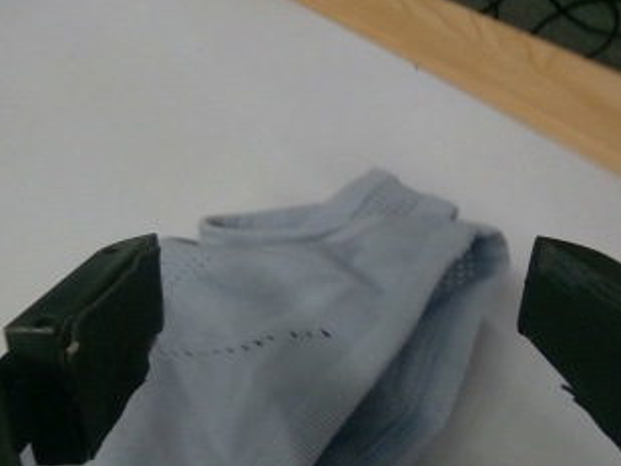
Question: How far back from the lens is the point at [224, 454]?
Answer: I'd estimate 14 centimeters.

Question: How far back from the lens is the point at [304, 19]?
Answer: I'd estimate 32 centimeters.

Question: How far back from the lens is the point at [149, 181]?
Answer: I'd estimate 25 centimeters.

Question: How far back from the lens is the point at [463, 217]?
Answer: I'd estimate 22 centimeters.

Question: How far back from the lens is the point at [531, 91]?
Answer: I'd estimate 29 centimeters.

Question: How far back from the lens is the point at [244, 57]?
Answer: I'd estimate 30 centimeters.

